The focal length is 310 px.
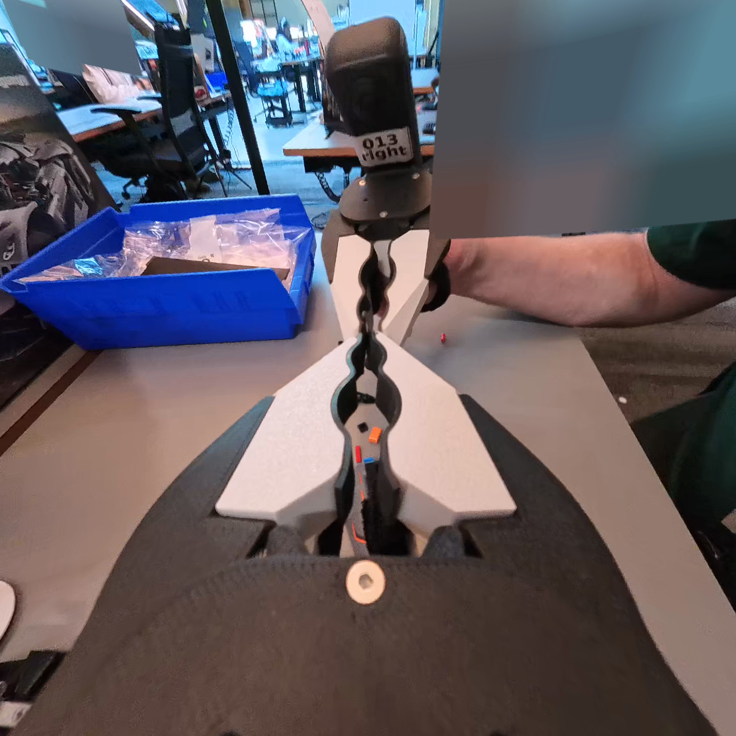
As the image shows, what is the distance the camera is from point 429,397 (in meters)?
0.09

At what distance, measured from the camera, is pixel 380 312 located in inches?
9.82

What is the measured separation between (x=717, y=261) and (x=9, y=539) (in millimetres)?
633

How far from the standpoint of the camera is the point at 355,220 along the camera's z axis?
0.721ft

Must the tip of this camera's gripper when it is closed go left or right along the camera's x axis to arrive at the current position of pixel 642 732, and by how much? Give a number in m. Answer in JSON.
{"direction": "right", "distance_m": 0.032}

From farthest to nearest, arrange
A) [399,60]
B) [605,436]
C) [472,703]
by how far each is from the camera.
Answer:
[605,436], [399,60], [472,703]

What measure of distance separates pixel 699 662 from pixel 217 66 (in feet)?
13.98

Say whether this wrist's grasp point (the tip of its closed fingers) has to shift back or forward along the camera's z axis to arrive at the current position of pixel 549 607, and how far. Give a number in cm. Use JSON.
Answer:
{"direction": "back", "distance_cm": 10.5}

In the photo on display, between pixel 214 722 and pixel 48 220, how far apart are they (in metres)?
0.54

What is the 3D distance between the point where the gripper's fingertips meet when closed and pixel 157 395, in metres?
0.29

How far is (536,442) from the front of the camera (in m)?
0.28

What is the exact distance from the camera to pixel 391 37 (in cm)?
15.3

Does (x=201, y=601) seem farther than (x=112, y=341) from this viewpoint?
No

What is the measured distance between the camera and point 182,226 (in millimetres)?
451

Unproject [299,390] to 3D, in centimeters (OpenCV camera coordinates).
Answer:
(-2.2, 0.7, 9.7)

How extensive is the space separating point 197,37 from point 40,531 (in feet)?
12.04

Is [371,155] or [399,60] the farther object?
[371,155]

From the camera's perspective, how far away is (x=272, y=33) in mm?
4647

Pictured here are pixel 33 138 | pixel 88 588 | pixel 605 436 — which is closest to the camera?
pixel 88 588

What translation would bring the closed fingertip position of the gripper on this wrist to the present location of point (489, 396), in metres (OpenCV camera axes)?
(0.122, 0.045, 0.159)

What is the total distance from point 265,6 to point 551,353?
719.7 centimetres

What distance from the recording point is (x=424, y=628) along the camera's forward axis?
4.4 cm

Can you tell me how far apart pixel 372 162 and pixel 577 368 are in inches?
11.35

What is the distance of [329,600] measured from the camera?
0.155 ft

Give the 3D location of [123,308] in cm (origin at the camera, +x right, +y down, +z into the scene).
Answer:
(-26.4, -6.5, 33.3)

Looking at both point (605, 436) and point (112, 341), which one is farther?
point (112, 341)

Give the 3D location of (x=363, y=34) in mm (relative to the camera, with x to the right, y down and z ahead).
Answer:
(-2, -170, 157)
